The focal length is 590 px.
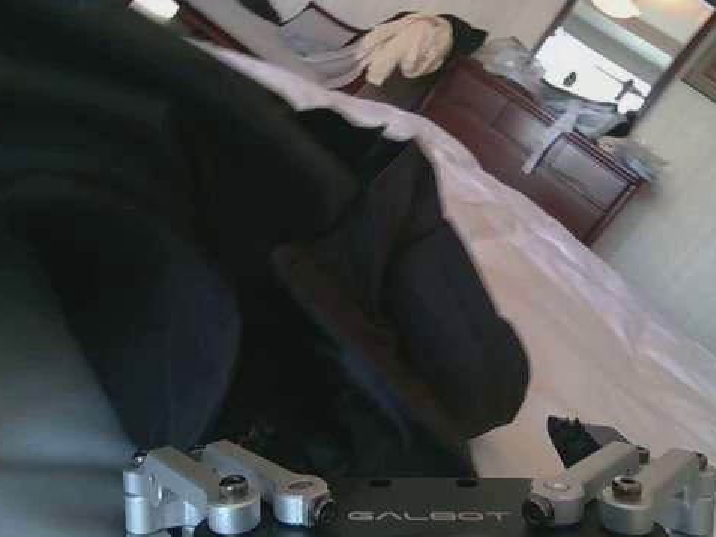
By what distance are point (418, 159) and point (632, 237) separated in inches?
129.83

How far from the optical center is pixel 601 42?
3.177 m

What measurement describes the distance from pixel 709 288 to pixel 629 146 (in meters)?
0.961

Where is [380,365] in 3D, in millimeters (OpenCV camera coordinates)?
(9, 40, 238)

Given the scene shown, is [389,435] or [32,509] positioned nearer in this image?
[32,509]

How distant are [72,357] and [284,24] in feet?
13.654

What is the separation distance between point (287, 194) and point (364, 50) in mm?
2965

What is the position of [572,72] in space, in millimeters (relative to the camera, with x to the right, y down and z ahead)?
(1193, -1088, 3252)

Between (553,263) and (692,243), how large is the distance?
258.7 cm

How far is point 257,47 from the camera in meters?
3.286

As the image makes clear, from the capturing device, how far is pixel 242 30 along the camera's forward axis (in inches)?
131.10

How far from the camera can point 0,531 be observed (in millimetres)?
175

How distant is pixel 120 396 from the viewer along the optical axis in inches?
9.24

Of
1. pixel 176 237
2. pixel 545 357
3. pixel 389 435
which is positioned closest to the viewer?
pixel 176 237

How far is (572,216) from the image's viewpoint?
290.6 centimetres

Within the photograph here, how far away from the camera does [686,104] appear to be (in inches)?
120.72

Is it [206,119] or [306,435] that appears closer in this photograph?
[206,119]

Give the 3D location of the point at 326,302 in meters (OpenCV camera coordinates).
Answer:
(-0.012, 0.013, 0.227)

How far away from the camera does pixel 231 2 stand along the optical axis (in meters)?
3.628

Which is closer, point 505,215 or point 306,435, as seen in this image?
point 306,435

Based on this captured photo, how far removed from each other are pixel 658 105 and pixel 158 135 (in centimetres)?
348.5

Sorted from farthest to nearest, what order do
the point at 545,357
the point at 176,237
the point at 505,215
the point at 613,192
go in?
the point at 613,192 → the point at 505,215 → the point at 545,357 → the point at 176,237

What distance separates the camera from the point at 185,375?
0.202 m
